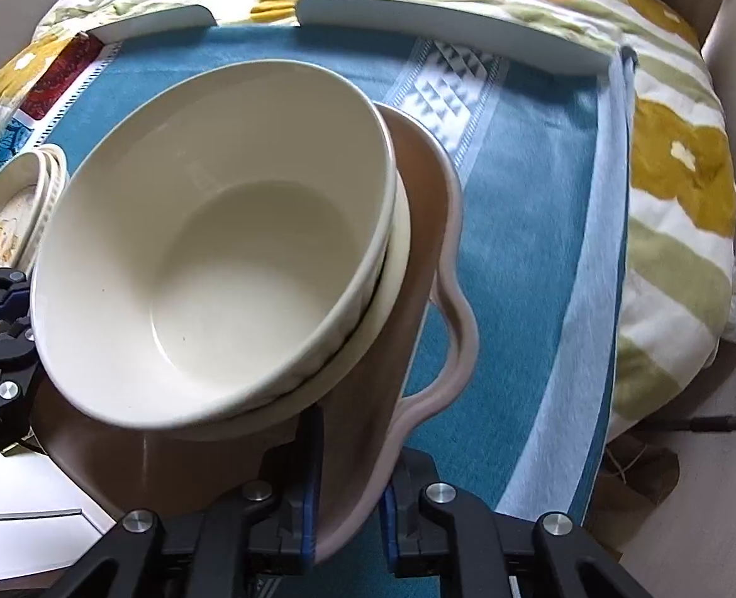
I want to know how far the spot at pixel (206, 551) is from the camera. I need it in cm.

5.4cm

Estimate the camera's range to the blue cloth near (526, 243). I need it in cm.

18.8cm

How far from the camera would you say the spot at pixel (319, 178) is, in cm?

12.2cm

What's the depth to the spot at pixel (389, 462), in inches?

3.1in

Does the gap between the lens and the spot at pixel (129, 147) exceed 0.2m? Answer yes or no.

no

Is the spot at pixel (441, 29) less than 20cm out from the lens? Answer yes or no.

no

